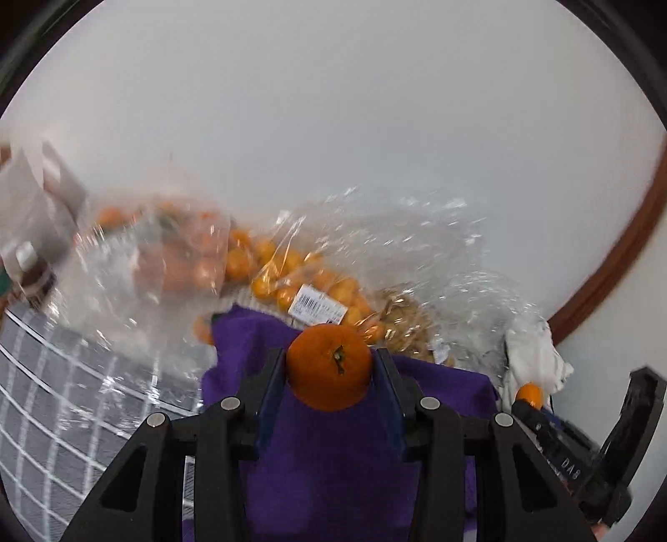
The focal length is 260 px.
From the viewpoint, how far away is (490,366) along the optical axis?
0.379 m

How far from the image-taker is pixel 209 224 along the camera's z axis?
0.260 metres

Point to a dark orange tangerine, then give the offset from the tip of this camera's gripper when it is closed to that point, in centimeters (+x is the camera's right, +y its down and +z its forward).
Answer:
[329,367], offset (0.0, -0.2, -2.5)

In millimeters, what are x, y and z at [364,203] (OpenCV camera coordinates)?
(39, -98, 281)

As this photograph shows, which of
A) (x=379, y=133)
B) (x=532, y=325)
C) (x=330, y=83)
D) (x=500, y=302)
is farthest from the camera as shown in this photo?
(x=532, y=325)

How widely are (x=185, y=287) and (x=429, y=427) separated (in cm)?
22.4

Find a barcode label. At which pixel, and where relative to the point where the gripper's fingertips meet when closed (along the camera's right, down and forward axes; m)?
(317, 311), offset (-0.014, -0.010, 0.152)

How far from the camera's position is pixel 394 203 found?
289 mm

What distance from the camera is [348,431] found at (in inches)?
8.72

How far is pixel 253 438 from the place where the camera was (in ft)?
0.213

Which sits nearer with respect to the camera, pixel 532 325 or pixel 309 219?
pixel 309 219

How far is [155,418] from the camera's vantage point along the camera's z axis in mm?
62

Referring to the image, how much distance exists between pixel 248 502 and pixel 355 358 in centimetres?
15.9

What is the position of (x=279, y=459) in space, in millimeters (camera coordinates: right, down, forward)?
(-43, 144, 180)

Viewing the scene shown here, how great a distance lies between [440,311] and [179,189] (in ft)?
1.308

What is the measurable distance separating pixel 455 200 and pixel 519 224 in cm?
14.5

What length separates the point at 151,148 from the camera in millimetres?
241

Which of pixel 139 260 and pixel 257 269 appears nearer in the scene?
pixel 139 260

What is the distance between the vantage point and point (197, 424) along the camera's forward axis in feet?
0.221
